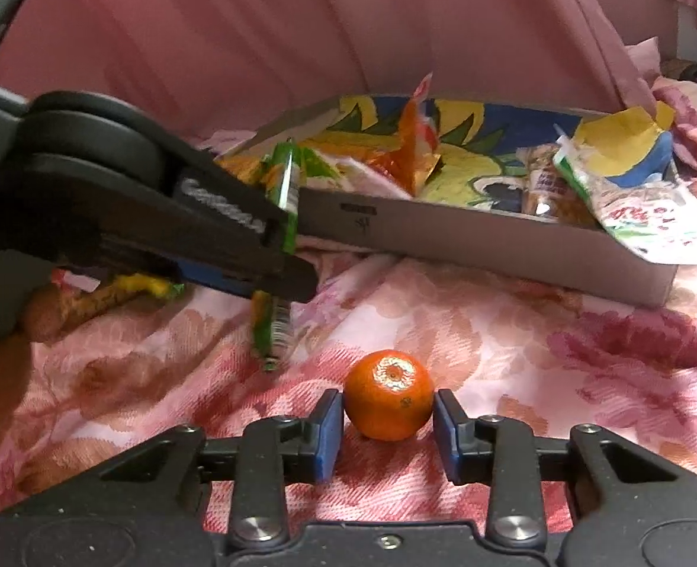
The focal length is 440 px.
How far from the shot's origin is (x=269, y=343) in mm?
177

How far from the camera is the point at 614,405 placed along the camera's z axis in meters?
0.151

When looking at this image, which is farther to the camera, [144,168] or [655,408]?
[655,408]

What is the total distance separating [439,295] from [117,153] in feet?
0.548

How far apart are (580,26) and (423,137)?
0.826 ft

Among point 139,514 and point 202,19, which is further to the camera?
point 202,19

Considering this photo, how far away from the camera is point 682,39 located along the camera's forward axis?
0.486 m

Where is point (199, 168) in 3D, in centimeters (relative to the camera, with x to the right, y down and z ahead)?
(-3.5, -2.7, 9.7)

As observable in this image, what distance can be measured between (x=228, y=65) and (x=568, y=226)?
439 mm

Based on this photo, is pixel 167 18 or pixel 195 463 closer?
pixel 195 463

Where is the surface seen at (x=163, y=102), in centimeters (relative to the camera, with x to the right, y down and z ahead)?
(-23.2, -22.2, 48.1)

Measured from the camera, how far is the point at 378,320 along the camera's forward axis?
0.211 m

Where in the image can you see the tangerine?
[389,401]

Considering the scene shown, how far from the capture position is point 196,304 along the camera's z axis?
0.235 metres

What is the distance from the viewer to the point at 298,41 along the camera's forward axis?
18.20 inches

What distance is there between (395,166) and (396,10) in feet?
0.943

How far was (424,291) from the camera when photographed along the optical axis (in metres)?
0.221

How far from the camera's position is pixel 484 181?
1.033ft
